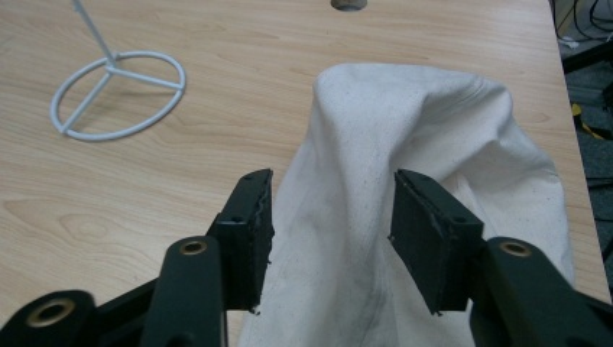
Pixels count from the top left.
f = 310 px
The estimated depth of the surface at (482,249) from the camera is 7 cm.
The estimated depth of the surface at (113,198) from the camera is 26 cm.
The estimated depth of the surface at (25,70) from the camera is 36 cm.
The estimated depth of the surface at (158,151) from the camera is 28 cm.
